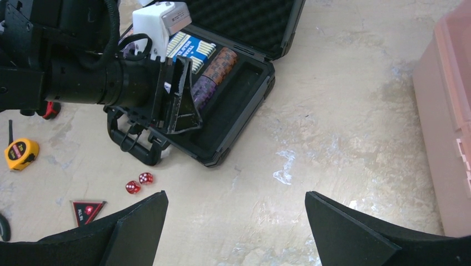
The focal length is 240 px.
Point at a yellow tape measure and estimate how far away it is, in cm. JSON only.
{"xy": [21, 152], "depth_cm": 47.9}
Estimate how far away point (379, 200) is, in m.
0.364
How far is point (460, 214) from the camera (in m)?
0.288
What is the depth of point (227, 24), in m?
0.453
